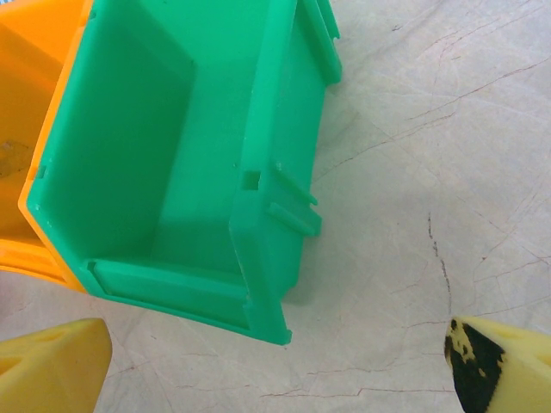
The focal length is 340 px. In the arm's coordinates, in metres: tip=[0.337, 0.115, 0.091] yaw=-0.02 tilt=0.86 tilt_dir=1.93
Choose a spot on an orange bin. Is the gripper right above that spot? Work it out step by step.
Orange bin: at (40, 30)
Spot straight below the gripper: (343, 328)
Error right in the picture ≈ -0.182 m
Error up in the picture ≈ 0.198 m
Picture right, in the arm's axes = (cos(yaw), sin(yaw)) = (cos(-0.02), sin(-0.02)) = (1.000, -0.020)
Picture up, in the arm's axes = (-sin(yaw), cos(yaw)) = (0.020, 1.000)
Move = error right × picture right + error up × picture up = -0.182 × (1.000, -0.020) + 0.198 × (0.020, 1.000) = (-0.178, 0.202) m
Goal = tip + move = (0.337, 0.115) + (-0.178, 0.202) = (0.159, 0.317) m
Distance to move = √((-0.178)² + 0.202²) = 0.269 m
Lined up (within 0.02 m)? 0.269 ≥ 0.02, so no
